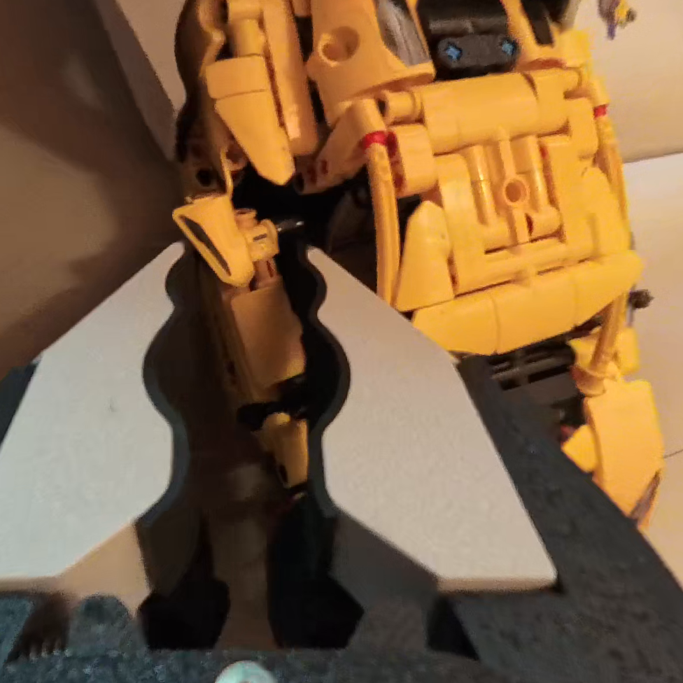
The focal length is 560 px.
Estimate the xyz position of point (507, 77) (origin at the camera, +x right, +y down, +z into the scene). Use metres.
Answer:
(0.037, -0.062, 0.136)

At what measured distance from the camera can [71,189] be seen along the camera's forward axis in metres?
0.15

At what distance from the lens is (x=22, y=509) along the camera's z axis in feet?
0.22

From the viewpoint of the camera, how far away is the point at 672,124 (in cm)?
23.3

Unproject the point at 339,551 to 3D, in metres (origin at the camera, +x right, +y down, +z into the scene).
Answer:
(-0.001, 0.026, 0.074)

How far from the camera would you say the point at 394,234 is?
4.85 inches

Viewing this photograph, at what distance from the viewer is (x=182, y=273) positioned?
119mm

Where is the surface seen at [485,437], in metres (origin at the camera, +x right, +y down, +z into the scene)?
(0.019, 0.013, 0.086)

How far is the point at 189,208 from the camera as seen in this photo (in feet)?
0.41

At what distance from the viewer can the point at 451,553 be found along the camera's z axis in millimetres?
70

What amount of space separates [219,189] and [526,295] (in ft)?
0.26

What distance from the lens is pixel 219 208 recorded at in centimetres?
12.8

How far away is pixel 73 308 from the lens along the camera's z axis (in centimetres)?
15.3
